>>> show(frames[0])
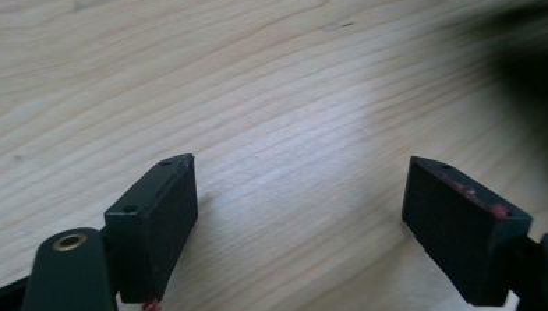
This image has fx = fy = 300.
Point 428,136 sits 0.167 metres from the camera.
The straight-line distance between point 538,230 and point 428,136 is 0.067 metres.
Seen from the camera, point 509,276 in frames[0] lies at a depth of 0.076 metres.
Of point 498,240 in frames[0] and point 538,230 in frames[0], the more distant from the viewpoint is point 538,230 in frames[0].
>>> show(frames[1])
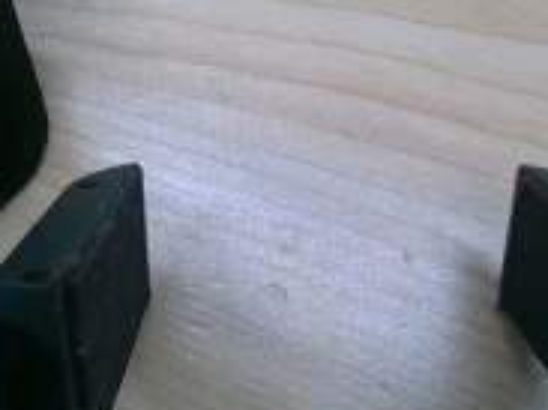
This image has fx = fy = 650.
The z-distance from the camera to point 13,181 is 0.121 metres.
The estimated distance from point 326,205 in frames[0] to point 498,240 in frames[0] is 0.081 metres.
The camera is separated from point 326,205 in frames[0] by 0.149 metres.
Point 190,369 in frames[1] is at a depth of 0.109 metres.
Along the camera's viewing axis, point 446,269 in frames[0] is 0.092 metres out.
